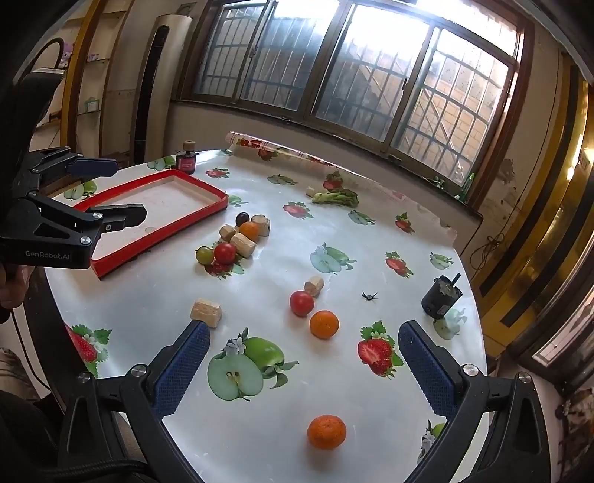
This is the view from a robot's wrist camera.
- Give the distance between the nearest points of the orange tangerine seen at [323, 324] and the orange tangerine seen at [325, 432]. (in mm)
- 104mm
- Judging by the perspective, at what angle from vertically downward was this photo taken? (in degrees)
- 57°
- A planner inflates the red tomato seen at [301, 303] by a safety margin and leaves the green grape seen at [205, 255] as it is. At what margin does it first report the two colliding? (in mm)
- 124mm
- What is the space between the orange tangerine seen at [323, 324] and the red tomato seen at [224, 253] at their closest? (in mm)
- 142mm
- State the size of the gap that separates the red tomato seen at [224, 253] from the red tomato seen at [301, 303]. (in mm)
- 102mm
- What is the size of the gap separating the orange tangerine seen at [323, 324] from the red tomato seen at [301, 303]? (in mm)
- 13mm
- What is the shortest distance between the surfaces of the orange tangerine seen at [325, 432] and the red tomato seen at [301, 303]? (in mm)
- 136mm
